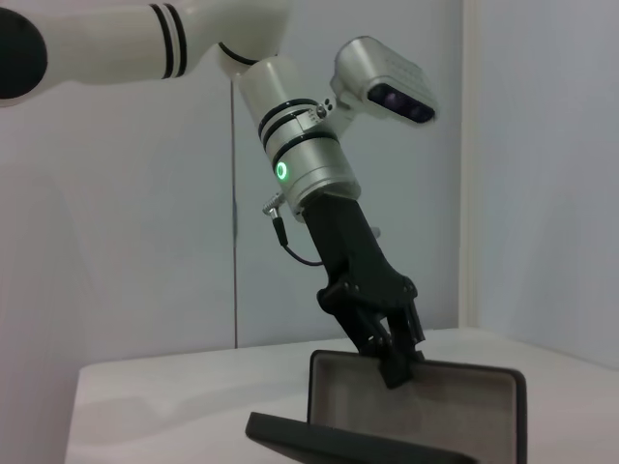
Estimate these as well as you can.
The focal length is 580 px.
Query: Depth reading at the surface at (443, 304)? No need to be exact. Write numbers in words.
Result: Ninety-six centimetres
Query: what is distance of the surface at (12, 413) to the camera
No need to be exact. Write numbers in words.
Result: Seventy-one centimetres
Query: Estimate the camera's range to the surface at (324, 49). No need to be exact. Write numbers in words.
Result: Eighty-three centimetres
Query: I'd like the distance from the camera to the surface at (92, 116). No need to be exact. Write numbers in words.
Result: Seventy-two centimetres
Query: Tell me if the surface at (219, 360) is nearer to the camera than 160 centimetres. Answer yes or no.
Result: Yes
Query: Range to the surface at (526, 193)? No need to be exact. Write numbers in words.
Result: Eighty-two centimetres
Query: Distance of the surface at (97, 186) from camera < 30 centimetres? Answer yes or no.
Result: No
